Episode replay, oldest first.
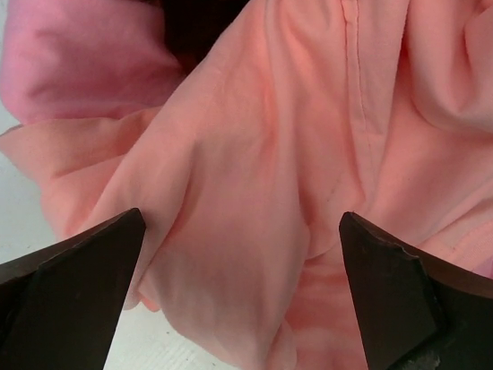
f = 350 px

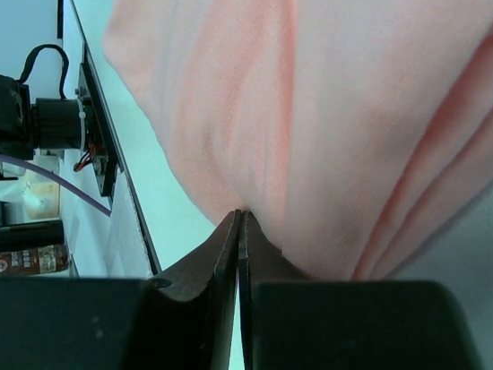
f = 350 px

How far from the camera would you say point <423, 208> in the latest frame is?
Approx. 0.086 metres
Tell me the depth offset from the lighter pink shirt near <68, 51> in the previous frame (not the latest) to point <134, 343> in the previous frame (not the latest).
Approx. 0.121 metres
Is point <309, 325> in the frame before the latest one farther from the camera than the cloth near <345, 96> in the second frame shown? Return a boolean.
True
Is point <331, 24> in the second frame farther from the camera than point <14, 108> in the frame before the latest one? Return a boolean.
False
